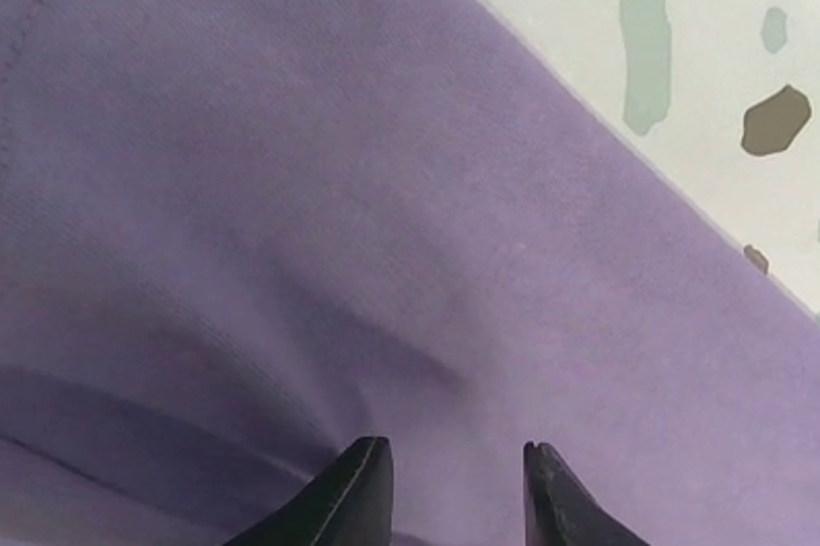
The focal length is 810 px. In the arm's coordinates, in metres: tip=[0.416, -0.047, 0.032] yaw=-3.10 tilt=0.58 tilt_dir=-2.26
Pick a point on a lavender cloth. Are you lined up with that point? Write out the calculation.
Lavender cloth: pixel (205, 196)
Spot straight below the gripper: (420, 406)
Gap right in the image ~ -0.036 m
Gap up in the image ~ 0.049 m
Image right, in the arm's axes = (cos(yaw), sin(yaw)) = (cos(-3.10), sin(-3.10)) = (-0.999, -0.042)
Image up, in the arm's axes = (-sin(yaw), cos(yaw)) = (0.042, -0.999)
Move = gap right * image right + gap up * image up = -0.036 * (-0.999, -0.042) + 0.049 * (0.042, -0.999) = (0.038, -0.047) m
Goal = tip + move = (0.416, -0.047) + (0.038, -0.047) = (0.454, -0.094) m
Length of the move = sqrt(0.038**2 + (-0.047)**2) = 0.060 m
Lined up (within 0.02 m)? 0.060 >= 0.02, so no
